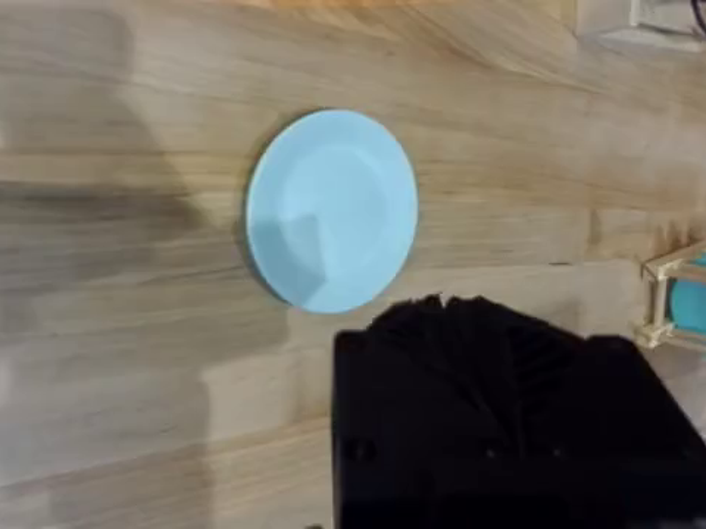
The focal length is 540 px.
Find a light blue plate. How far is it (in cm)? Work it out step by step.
Position in the image: (333, 185)
Endpoints: (331, 110), (331, 312)
Span in the image = 312 - 110 = 202 px
Real span: about 11.2 cm
Distance = focal length * real span / span in the image = 540 * 11.2 / 202 = 29.9 cm
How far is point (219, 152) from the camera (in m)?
0.266
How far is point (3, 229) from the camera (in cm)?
22.2
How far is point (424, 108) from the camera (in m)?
0.332
